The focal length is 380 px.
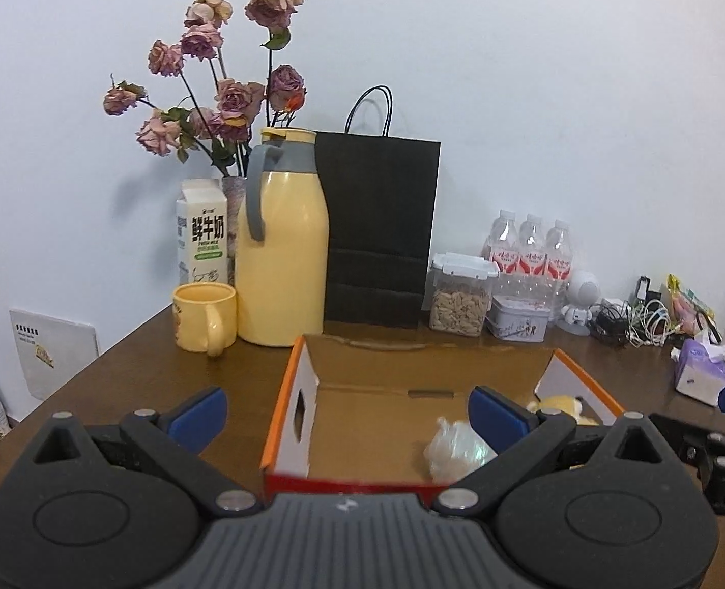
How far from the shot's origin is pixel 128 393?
14.83 inches

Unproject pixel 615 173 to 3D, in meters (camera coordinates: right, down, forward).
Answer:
(0.582, -0.275, 0.697)

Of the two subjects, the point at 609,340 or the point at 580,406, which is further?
the point at 609,340

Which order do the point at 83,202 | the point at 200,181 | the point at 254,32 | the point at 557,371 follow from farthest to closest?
the point at 83,202
the point at 254,32
the point at 200,181
the point at 557,371

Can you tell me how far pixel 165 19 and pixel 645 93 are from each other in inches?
45.46

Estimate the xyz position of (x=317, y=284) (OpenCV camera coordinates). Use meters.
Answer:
(-0.067, -0.015, 0.567)

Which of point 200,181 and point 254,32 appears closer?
point 200,181

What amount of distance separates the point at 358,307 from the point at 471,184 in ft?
1.105

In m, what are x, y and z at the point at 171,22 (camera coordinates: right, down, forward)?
(-0.434, -0.632, 0.626)

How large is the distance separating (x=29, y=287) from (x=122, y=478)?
4.027 ft

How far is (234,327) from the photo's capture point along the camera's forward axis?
539 millimetres

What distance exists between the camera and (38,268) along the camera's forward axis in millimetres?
804

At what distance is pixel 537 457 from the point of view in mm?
73

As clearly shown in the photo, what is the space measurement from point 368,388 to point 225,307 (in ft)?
0.742

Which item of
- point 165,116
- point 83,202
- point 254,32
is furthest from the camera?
point 83,202

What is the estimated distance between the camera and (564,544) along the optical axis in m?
0.044

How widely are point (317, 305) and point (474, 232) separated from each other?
1.227 feet

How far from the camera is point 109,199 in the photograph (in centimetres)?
75.0

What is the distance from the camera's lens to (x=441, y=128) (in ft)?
2.279

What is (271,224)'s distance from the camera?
49.7 centimetres

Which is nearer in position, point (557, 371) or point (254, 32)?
point (557, 371)

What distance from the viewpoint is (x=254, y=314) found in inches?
21.15

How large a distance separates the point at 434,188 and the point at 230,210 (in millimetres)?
350
